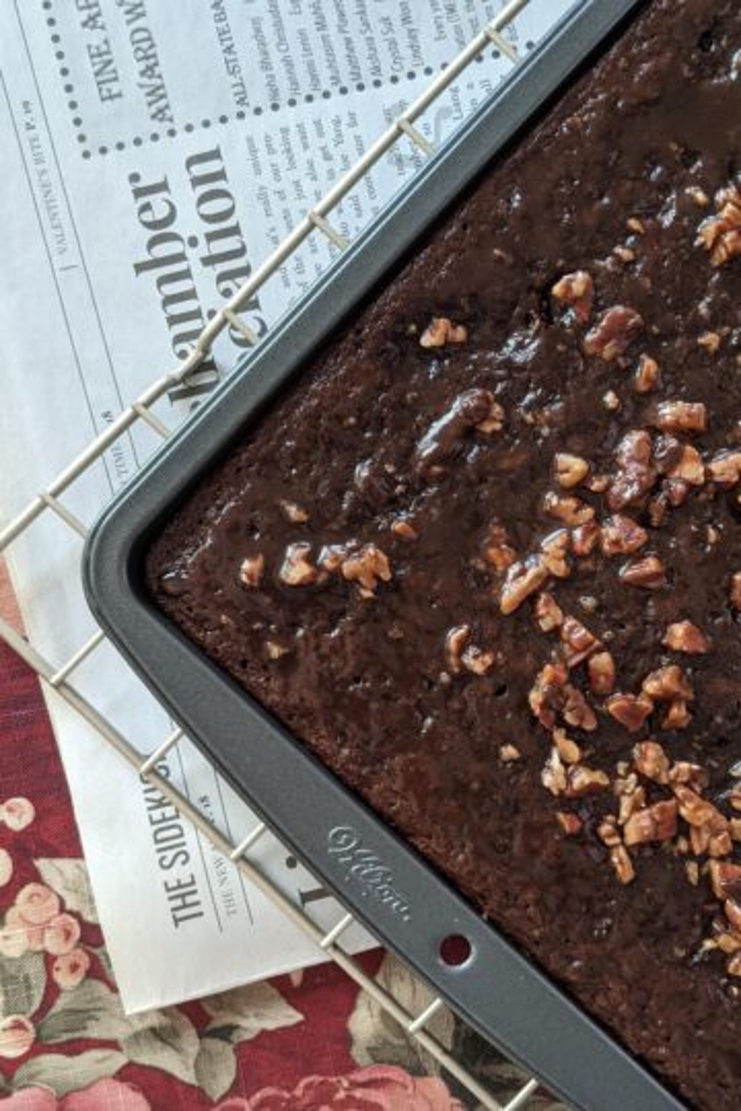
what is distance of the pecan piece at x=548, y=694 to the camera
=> 0.442 m
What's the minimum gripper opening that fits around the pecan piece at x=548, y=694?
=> 0.007 m
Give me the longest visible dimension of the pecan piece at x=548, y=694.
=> 0.014 m
